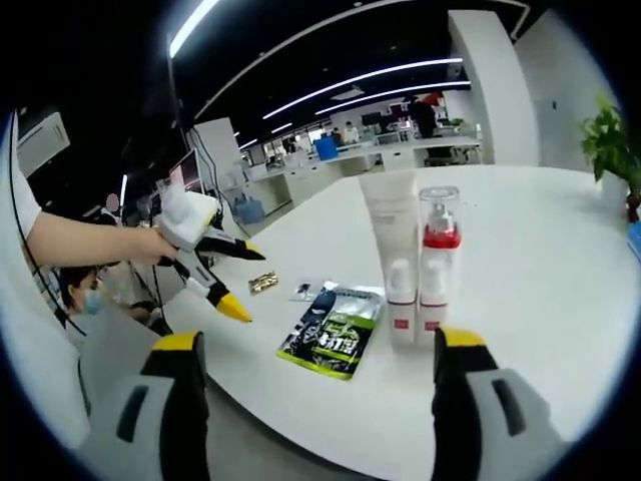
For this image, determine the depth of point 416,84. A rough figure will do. approximately 12ft
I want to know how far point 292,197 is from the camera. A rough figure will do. approximately 10ft
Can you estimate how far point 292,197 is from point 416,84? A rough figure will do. approximately 14ft
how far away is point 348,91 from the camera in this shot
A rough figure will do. approximately 14ft
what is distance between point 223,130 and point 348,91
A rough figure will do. approximately 10ft
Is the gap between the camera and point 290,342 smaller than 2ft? yes
